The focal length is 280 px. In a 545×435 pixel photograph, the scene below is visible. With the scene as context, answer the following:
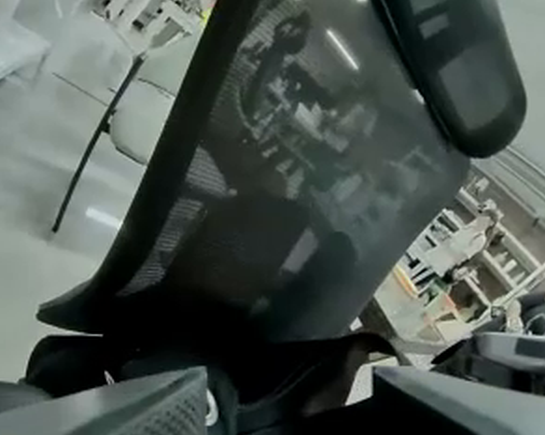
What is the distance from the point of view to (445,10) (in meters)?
0.254

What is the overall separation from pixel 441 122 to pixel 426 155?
0.196ft

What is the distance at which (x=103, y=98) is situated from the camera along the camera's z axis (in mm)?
1844

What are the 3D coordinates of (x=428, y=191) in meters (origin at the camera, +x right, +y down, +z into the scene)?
(0.273, -0.048, 0.453)

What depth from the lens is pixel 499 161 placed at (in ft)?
12.201

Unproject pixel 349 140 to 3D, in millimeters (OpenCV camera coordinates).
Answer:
(94, -95, 332)

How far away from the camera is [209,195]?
266mm

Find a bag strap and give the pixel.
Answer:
[303, 385]

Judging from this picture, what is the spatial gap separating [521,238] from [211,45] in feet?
16.397

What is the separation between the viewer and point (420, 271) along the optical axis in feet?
8.110

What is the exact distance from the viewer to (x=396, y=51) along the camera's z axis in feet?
1.011

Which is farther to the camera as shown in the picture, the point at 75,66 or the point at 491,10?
the point at 75,66

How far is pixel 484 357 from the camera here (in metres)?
0.243

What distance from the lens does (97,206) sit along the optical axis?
1.134 m

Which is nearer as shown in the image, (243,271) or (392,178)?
(243,271)

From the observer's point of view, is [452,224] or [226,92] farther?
[452,224]

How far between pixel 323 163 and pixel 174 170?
0.172m

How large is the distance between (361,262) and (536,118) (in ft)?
12.830
